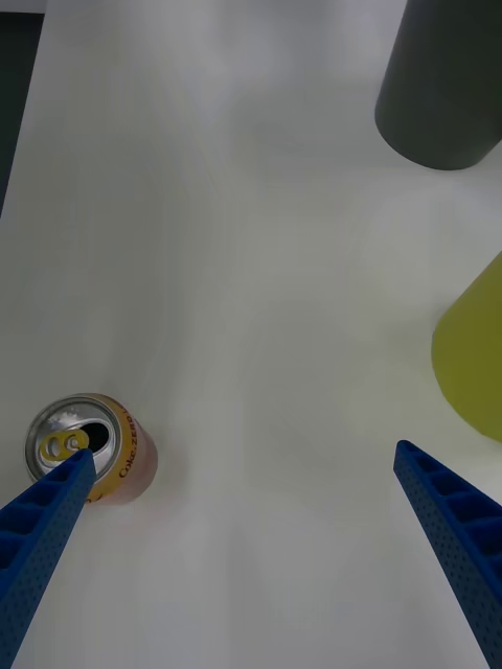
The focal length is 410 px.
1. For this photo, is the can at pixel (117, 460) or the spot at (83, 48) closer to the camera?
the can at pixel (117, 460)
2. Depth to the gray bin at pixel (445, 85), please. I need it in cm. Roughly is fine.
41 centimetres
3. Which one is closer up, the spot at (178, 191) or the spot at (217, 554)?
the spot at (217, 554)
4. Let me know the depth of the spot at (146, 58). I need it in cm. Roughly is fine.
54 centimetres
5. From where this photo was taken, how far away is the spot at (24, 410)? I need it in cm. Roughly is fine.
35 centimetres
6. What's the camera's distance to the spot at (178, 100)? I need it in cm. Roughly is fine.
51 centimetres
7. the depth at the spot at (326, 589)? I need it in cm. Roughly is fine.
32 centimetres
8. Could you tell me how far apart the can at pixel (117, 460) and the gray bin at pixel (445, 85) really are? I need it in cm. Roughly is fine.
47 centimetres
